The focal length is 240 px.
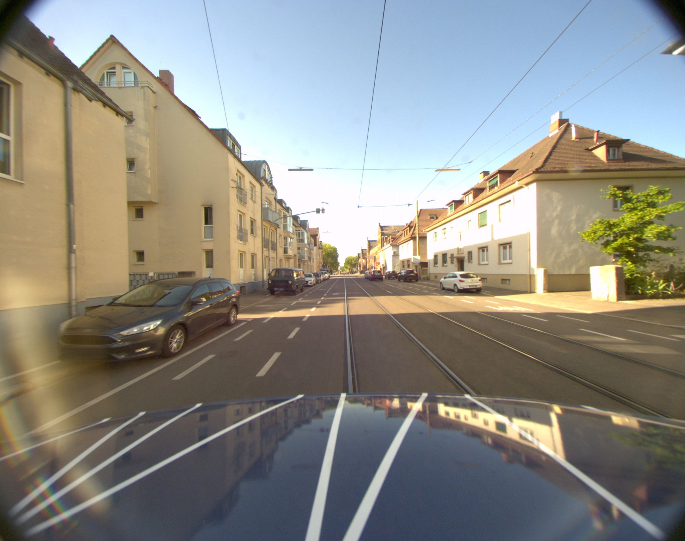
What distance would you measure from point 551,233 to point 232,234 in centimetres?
1908

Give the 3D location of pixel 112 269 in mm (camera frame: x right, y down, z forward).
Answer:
(-7571, -136, 7874)

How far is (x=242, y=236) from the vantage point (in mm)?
16422

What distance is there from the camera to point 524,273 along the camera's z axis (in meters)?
15.1

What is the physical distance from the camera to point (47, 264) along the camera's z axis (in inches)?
223

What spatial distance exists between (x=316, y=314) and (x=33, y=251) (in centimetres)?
751

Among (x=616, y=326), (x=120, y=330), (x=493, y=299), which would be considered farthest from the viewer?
(x=493, y=299)

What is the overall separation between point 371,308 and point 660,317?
9.65 metres

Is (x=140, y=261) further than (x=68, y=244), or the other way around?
(x=140, y=261)

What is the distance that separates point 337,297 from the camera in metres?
15.2

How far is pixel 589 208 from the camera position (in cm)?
1401

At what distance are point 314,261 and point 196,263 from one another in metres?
40.5

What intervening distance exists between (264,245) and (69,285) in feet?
49.1

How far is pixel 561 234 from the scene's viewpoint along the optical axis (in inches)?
553

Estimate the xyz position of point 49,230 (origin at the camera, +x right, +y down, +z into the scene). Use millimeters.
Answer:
(-6989, -1009, 5717)

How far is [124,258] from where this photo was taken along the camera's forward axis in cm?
830

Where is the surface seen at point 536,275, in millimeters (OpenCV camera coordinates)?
(11358, 145, 14154)

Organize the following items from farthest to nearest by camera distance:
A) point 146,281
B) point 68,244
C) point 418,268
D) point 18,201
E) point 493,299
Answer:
point 418,268 → point 493,299 → point 146,281 → point 68,244 → point 18,201

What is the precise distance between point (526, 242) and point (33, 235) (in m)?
20.7

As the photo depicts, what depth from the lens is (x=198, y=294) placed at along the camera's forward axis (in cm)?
595

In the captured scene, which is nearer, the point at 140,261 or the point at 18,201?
the point at 18,201

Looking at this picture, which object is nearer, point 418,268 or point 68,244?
point 68,244

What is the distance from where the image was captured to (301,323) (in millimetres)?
7824
